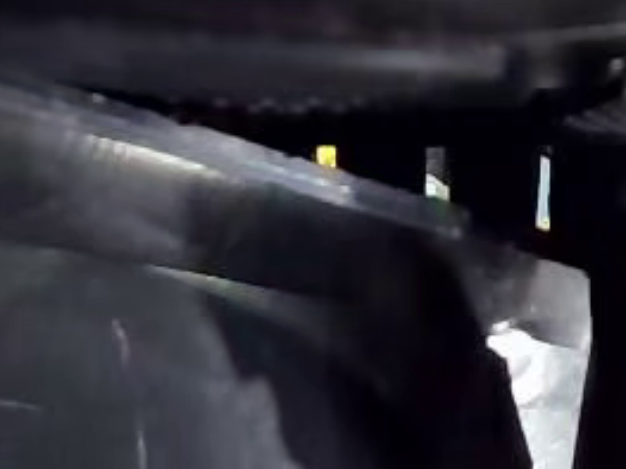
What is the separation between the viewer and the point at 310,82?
69mm

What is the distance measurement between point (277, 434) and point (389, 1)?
59mm

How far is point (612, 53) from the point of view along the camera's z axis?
58mm

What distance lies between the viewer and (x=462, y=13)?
55 millimetres

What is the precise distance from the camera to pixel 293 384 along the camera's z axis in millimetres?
93

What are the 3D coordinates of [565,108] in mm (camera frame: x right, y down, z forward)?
(27, -14, 75)

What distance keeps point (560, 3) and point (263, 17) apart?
0.076 feet

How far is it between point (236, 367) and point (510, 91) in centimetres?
5.0

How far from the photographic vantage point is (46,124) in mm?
88

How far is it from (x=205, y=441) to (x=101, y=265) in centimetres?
2.6

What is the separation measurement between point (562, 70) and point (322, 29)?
22mm

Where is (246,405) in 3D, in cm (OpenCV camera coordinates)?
(-0.8, 2.2, 9.3)

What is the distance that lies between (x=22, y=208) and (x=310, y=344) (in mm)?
38

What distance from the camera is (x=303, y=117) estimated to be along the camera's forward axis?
85mm

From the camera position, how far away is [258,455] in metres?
0.093

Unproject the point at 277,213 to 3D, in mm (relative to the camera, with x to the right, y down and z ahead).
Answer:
(-4, -2, 90)

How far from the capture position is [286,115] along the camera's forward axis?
0.280 feet

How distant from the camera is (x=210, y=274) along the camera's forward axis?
0.093 metres
